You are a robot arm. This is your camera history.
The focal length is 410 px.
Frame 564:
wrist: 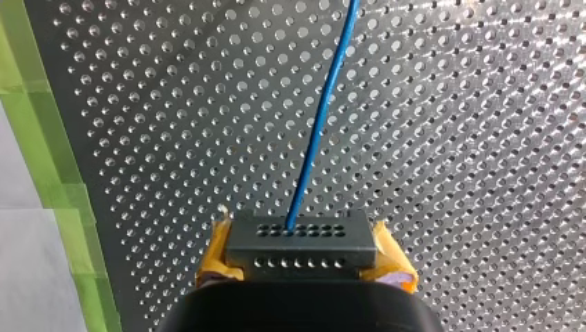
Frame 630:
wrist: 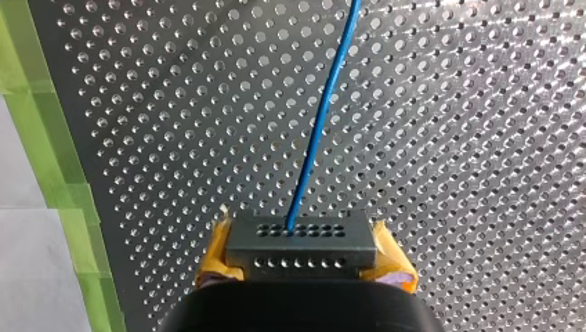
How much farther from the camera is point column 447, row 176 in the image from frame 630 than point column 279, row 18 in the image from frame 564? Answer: 55 millimeters
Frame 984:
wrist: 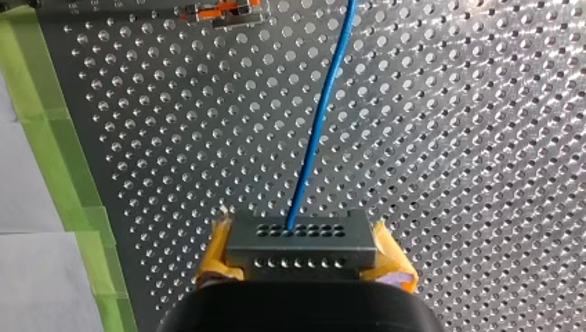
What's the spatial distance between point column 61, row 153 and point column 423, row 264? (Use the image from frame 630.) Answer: 388 millimeters
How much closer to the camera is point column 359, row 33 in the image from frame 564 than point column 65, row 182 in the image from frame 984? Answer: 60 millimeters
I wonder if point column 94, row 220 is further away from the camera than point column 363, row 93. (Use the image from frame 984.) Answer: yes
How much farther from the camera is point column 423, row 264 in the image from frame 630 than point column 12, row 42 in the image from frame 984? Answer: 80 millimeters
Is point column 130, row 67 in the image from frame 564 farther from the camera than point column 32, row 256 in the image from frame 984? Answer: no
